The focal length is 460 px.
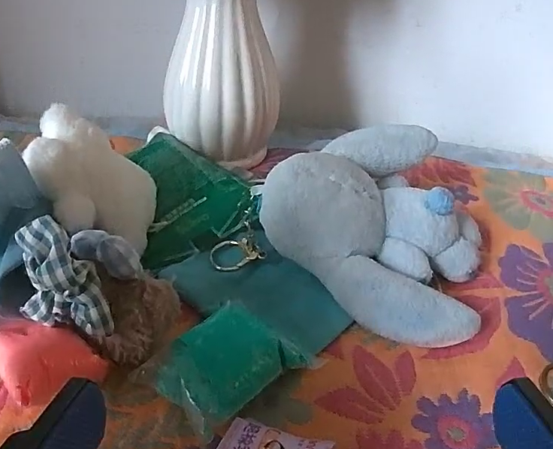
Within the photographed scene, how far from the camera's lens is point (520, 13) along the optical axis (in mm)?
434

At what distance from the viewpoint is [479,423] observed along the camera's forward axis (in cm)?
22.1

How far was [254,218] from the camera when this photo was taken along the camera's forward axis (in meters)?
0.355

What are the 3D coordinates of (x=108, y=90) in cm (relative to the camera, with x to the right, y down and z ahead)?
(-21.7, -17.4, 55.6)

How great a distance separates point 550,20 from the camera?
0.429 meters

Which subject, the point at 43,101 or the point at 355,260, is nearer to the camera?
the point at 355,260

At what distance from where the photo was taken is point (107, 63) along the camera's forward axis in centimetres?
53.5

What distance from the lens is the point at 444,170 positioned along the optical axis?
1.416ft

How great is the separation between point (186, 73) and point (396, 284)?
26.5 cm

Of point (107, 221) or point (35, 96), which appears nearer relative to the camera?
point (107, 221)

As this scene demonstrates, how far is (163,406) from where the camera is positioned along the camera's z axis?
0.737 feet

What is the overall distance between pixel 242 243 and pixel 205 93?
6.40 inches

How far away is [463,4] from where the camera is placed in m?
0.443

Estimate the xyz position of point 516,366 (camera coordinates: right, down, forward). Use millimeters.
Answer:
(149, 88, 252)

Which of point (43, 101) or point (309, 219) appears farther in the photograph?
point (43, 101)

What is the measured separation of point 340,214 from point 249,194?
0.084 meters

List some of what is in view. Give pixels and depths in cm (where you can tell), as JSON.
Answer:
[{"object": "floral cloth", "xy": [442, 393]}, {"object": "white ribbed vase", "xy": [222, 70], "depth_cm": 41.2}]

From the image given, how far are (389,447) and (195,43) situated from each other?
356mm
